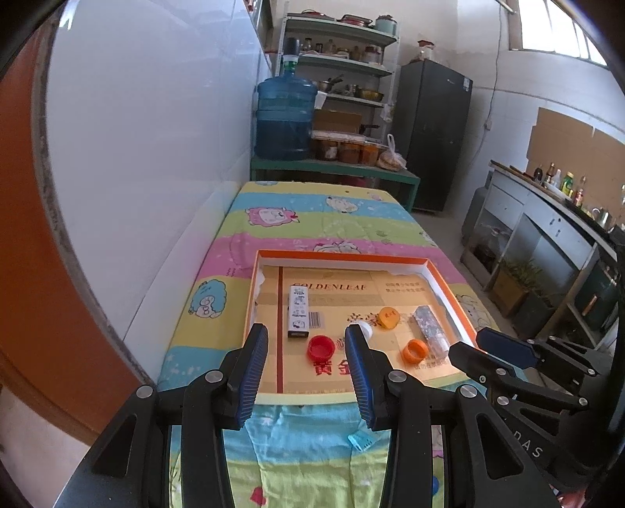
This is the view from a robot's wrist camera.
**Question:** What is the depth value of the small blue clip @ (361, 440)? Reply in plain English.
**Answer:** Around 18.2 centimetres.

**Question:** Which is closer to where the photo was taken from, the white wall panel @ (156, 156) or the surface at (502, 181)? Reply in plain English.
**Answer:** The white wall panel @ (156, 156) is the nearer one.

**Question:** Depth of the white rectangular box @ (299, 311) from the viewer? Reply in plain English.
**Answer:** The white rectangular box @ (299, 311) sits about 30.1 centimetres away.

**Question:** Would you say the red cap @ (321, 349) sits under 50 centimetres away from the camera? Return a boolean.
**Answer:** True

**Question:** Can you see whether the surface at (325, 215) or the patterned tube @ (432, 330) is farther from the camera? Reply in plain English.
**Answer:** I'd go with the surface at (325, 215).

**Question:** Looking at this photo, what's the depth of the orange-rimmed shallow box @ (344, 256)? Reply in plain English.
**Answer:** Roughly 38.9 centimetres.

